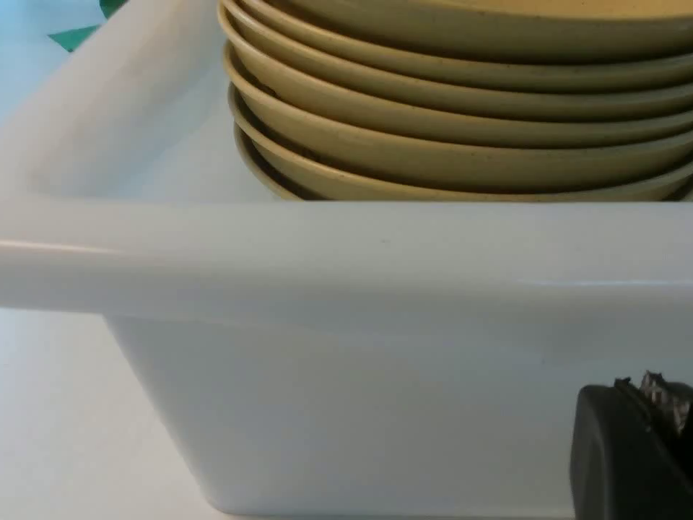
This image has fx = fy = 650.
is there a white tub here
Return a boolean.
true
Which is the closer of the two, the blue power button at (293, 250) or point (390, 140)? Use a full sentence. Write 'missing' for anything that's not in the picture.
missing
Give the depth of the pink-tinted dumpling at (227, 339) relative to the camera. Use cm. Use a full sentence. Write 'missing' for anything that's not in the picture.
missing
